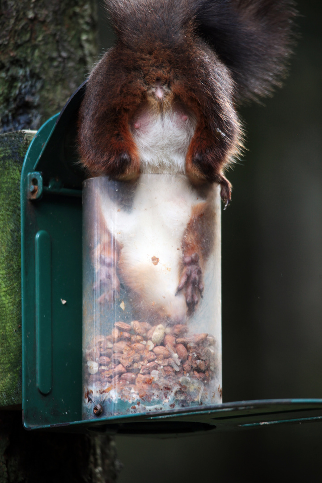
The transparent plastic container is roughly 0.101 m across.
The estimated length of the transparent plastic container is 0.176 m.
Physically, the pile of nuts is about 0.096 m in length.
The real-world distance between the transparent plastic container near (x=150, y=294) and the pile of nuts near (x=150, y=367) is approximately 0.054 m.
